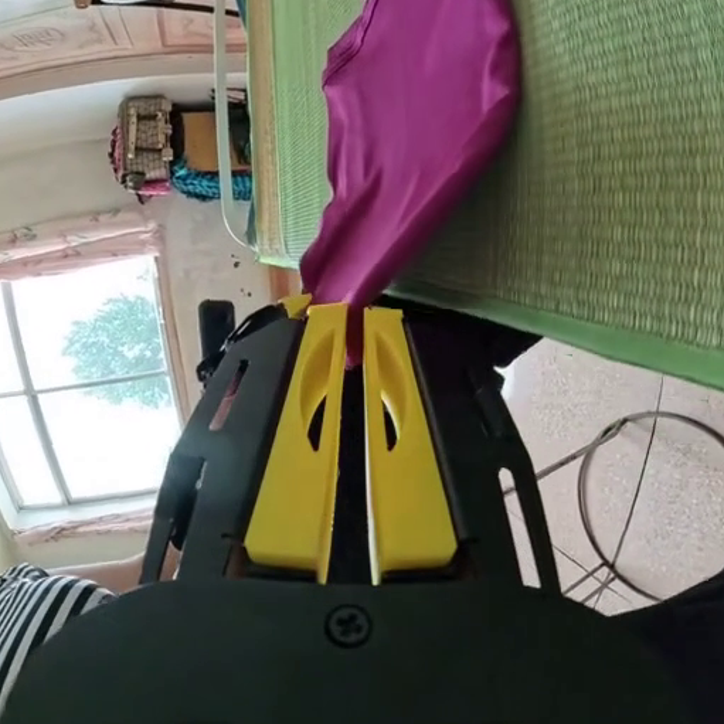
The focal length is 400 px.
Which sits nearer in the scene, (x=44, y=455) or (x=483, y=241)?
(x=483, y=241)

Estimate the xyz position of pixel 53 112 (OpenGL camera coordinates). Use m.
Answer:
(-1.596, 1.234, -1.391)

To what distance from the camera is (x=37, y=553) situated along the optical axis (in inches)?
97.23

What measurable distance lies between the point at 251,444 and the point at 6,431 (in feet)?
12.211

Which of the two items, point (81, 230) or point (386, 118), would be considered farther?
point (81, 230)

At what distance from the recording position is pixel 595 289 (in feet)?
0.505

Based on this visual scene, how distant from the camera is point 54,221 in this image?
77.56 inches

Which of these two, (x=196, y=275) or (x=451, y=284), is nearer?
(x=451, y=284)

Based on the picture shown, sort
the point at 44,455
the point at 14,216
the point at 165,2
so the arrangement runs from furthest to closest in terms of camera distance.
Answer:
1. the point at 44,455
2. the point at 14,216
3. the point at 165,2

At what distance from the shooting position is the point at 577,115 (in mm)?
139

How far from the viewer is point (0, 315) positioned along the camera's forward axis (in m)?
2.148

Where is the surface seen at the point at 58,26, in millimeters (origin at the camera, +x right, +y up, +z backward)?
(-1047, 1116, -787)

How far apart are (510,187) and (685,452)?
2.098 ft

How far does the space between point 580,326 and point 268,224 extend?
702 mm

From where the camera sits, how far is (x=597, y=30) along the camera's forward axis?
0.114 meters

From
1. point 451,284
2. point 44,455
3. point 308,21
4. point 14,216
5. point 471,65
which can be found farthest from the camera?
point 44,455

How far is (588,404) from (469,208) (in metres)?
0.668

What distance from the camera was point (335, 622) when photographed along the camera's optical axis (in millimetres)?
50

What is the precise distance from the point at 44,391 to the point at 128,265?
4.014 feet

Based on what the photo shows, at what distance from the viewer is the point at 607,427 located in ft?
2.273

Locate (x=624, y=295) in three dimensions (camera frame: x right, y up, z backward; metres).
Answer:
(0.108, 0.025, -0.142)

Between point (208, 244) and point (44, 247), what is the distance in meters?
1.116

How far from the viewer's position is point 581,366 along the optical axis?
732 mm
